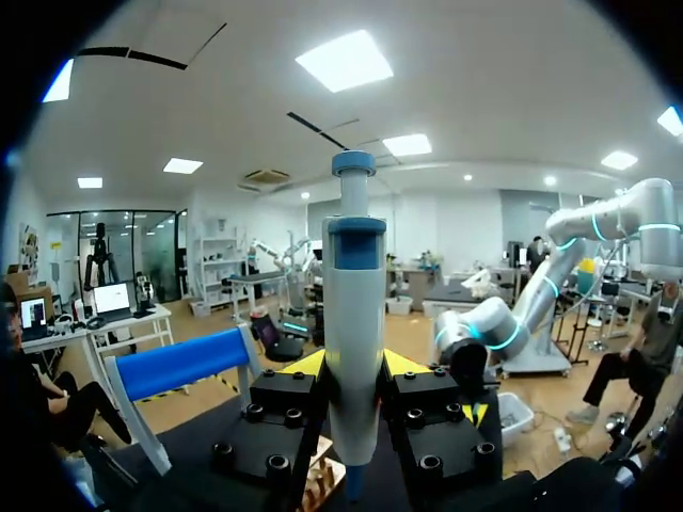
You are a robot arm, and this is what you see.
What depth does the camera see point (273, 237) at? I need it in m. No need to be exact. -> 5.69 m
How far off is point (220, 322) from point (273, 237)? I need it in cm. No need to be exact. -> 298 cm
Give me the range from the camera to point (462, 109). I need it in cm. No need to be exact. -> 177 cm
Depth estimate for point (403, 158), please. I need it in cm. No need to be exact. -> 341 cm
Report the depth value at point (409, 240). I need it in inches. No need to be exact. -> 206 in
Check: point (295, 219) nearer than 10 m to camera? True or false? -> true
